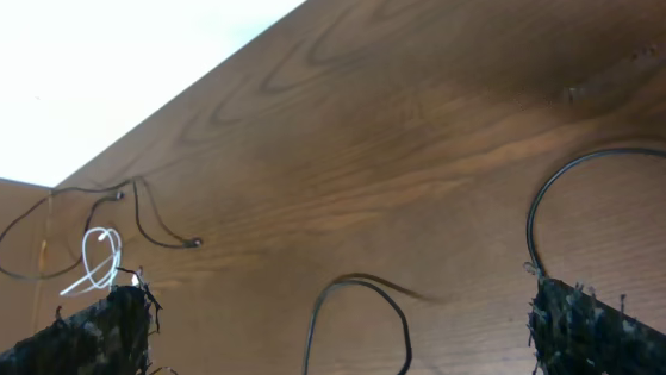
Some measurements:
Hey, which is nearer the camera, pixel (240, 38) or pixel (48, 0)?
pixel (48, 0)

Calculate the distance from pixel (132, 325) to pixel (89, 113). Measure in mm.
779 mm

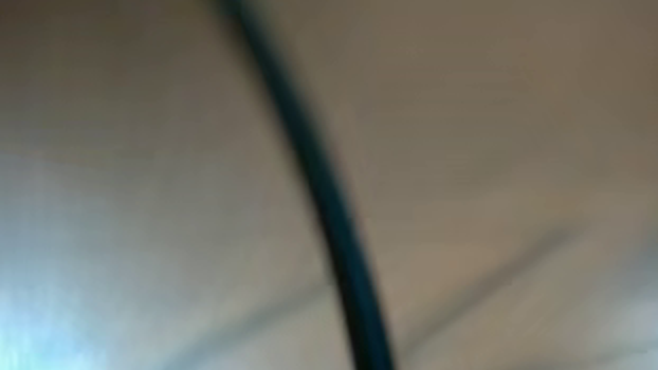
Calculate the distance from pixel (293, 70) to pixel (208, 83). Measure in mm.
28 mm

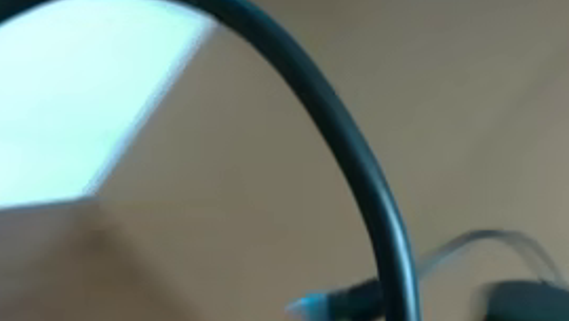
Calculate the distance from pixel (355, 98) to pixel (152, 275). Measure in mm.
417 mm

